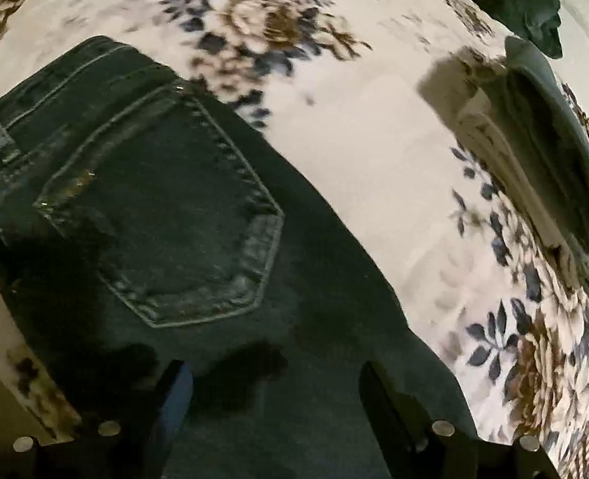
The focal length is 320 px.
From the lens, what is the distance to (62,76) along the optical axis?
15.1 centimetres

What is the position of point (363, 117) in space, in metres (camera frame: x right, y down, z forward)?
(0.060, -0.107, 0.257)

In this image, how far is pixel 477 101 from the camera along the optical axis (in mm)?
297

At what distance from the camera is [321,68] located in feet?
0.841

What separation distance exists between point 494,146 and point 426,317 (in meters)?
0.228

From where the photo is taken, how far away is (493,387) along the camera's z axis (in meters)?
0.247

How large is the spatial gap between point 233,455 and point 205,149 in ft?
0.612

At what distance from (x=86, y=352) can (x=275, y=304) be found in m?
0.116

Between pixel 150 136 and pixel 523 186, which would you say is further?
pixel 523 186

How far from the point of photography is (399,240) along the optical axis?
0.781 feet

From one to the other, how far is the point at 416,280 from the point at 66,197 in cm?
25.0

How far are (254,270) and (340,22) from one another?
0.298 meters

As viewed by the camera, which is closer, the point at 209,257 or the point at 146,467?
the point at 146,467

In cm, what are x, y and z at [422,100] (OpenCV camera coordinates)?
(13.8, -15.3, 30.0)

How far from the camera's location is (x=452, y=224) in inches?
10.53

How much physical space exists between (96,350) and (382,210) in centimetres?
21.9

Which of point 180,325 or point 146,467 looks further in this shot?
point 180,325

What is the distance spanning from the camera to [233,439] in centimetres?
15.9

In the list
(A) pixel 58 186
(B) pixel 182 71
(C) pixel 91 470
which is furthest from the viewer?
(B) pixel 182 71

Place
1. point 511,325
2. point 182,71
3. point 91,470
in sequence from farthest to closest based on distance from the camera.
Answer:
1. point 511,325
2. point 182,71
3. point 91,470

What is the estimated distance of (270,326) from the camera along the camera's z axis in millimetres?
172

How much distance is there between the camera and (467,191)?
0.956 ft

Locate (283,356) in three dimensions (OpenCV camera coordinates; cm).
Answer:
(-0.6, 6.6, 17.1)
